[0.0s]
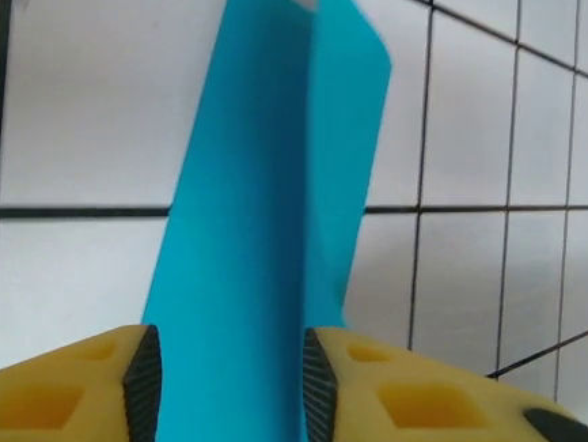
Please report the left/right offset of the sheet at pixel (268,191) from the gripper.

0.5 inches to the right

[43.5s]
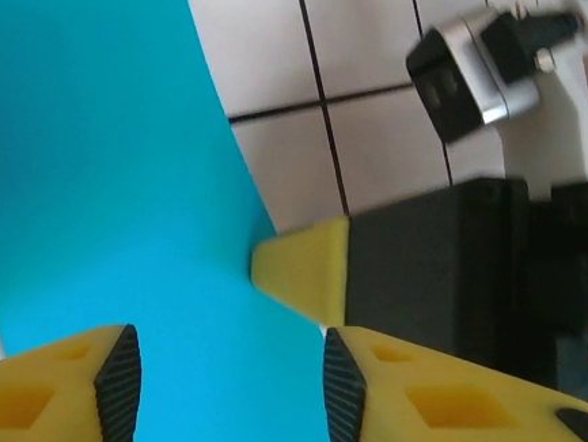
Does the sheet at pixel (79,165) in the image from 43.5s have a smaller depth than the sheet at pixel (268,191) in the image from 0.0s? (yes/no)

yes

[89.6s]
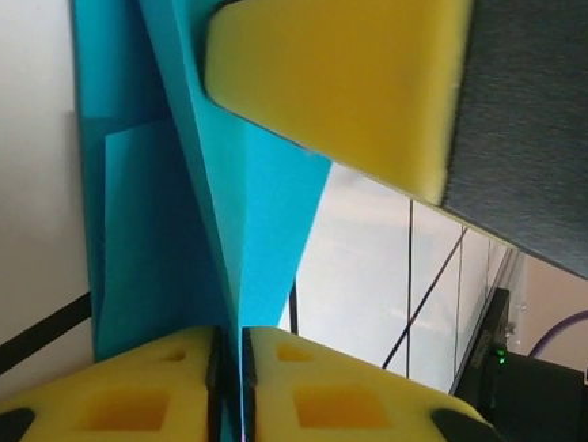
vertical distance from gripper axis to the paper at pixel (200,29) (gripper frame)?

2.0 inches up

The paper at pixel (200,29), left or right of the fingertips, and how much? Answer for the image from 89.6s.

0.2 inches to the left

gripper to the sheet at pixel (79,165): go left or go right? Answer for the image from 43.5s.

left

